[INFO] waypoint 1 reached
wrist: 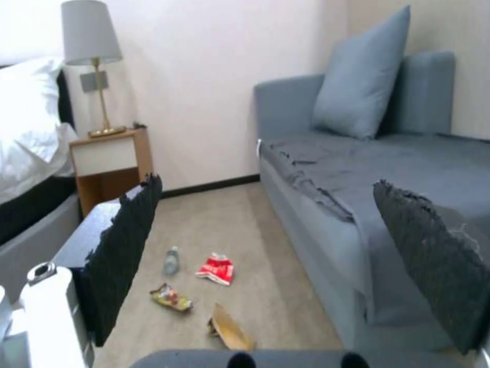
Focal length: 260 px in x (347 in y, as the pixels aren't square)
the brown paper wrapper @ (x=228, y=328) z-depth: 30.2 in
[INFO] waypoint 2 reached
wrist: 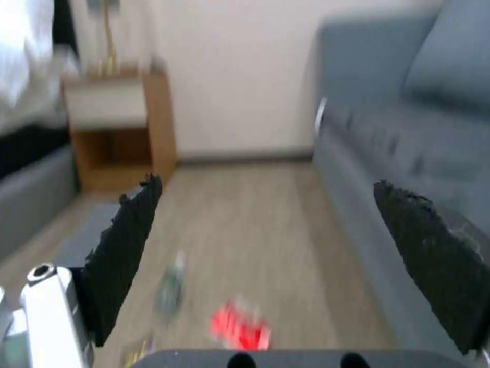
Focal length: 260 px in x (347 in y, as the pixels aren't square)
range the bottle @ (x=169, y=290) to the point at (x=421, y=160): 24.1 in
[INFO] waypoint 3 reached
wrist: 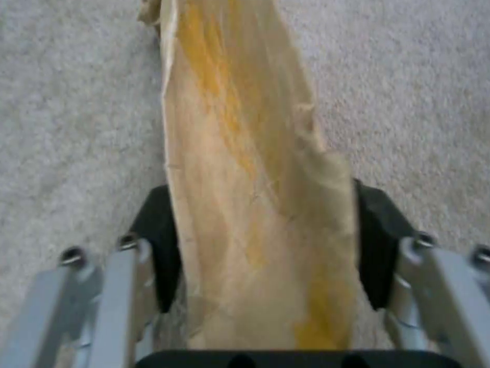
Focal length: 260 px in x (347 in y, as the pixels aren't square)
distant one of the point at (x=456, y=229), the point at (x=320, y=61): The point at (x=320, y=61)
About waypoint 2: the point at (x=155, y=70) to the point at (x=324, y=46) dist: 33.0 in
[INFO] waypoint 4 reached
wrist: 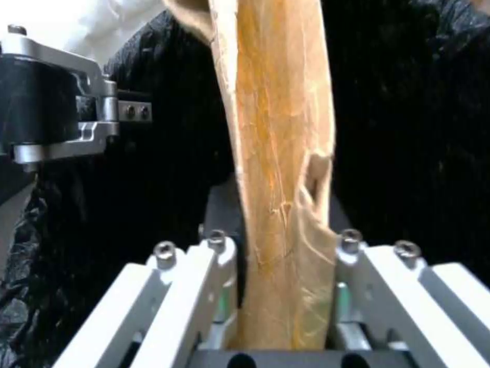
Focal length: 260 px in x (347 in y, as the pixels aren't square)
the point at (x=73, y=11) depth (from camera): 16.8 in
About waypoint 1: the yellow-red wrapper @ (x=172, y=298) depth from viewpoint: 37.9 in
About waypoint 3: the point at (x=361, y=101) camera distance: 6.9 in
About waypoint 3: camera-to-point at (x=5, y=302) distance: 4.1 in
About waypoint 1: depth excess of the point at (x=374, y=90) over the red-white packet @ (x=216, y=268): 6.3 in
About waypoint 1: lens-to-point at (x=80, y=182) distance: 62.6 in
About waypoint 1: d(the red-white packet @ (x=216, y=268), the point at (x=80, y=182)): 43.0 in
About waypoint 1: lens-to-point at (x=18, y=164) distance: 45.2 in
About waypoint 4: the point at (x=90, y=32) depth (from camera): 17.6 in
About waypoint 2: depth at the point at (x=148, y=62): 56.0 in
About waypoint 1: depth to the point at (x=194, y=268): 44.7 in
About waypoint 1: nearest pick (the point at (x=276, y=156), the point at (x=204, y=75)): The point at (x=276, y=156)
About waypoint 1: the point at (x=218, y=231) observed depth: 55.6 in
